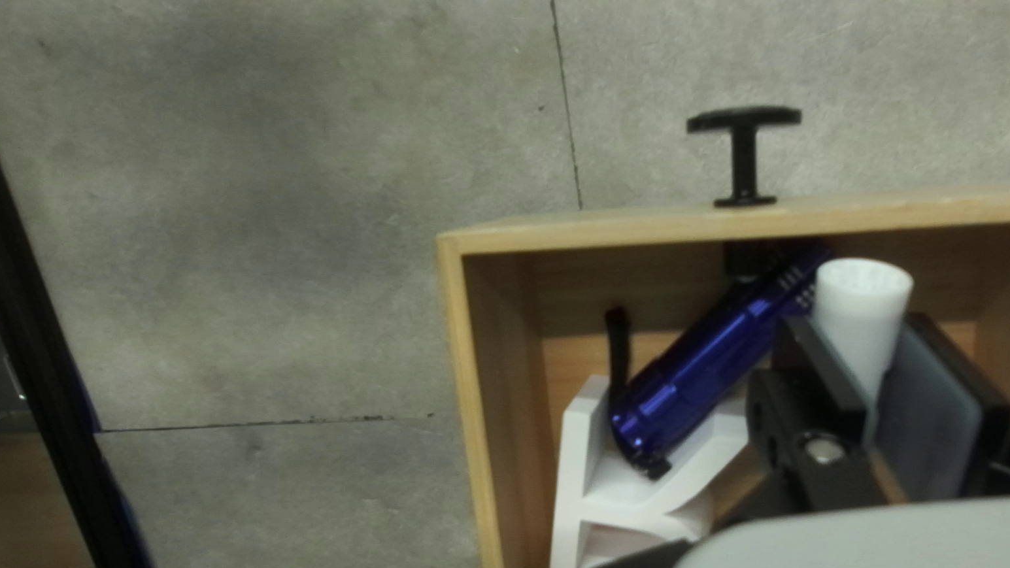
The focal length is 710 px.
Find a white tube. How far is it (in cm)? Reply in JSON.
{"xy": [863, 306], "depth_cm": 14.2}
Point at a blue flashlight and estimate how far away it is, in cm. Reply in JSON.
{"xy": [713, 354], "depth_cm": 21.7}
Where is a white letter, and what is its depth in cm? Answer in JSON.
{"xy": [578, 450], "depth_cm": 22.7}
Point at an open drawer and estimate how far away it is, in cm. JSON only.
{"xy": [767, 222], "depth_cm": 16.9}
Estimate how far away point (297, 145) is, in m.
0.34
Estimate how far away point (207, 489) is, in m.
0.43
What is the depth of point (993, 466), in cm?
12.1
